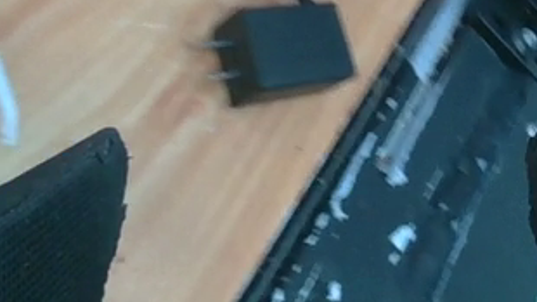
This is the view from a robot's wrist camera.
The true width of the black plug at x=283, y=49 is 0.04 meters.
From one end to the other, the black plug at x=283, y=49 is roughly 0.05 meters.
